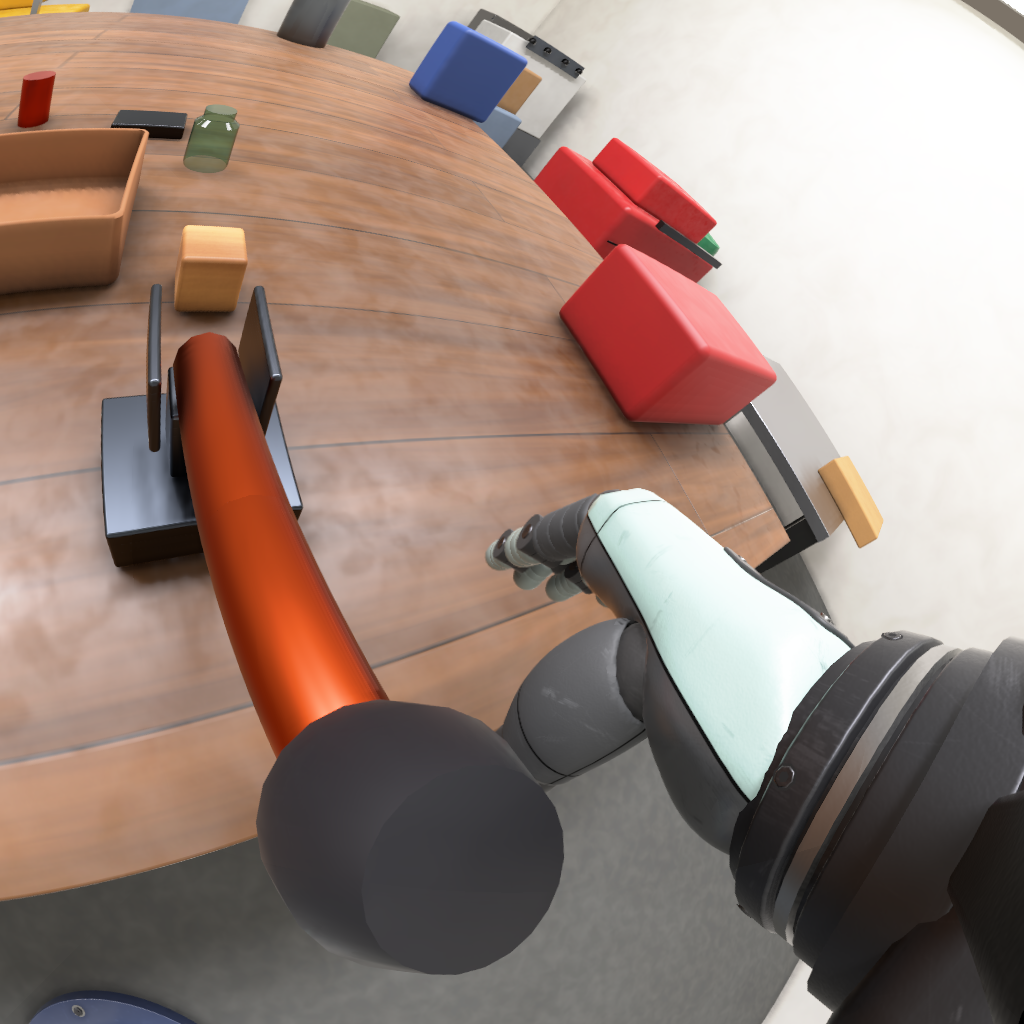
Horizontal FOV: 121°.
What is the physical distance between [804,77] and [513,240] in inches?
148.35

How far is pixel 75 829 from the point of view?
0.112m

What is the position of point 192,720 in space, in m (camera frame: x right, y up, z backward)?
(-0.145, -0.094, -0.172)

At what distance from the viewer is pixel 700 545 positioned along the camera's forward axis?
105mm

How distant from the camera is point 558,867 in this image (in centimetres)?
6.5

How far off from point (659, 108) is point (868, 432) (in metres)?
3.112

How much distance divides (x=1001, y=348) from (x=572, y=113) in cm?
415.8

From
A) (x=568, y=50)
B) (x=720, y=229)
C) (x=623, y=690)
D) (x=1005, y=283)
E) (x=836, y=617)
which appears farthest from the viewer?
(x=568, y=50)

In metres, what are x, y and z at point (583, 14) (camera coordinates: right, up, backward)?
(0.753, 5.238, -3.126)

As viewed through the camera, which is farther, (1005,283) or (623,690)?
(1005,283)

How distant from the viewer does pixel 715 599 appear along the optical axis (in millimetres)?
84

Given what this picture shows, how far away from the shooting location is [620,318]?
1.655 feet

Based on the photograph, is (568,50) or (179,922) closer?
(179,922)

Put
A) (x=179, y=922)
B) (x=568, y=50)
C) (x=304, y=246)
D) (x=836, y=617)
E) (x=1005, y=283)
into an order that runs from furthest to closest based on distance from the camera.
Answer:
(x=568, y=50), (x=836, y=617), (x=1005, y=283), (x=179, y=922), (x=304, y=246)

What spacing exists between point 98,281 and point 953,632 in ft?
12.242

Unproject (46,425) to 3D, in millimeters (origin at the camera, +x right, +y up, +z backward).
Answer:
(-262, 49, -180)

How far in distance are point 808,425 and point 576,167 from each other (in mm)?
1677

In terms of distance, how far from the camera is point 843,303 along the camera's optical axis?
2.405 meters

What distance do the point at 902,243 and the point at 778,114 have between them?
1.351 metres

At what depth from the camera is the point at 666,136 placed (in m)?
2.995

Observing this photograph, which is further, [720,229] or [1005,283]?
[720,229]

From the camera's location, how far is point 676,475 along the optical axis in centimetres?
53.7

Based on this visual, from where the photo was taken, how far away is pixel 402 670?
0.247 meters
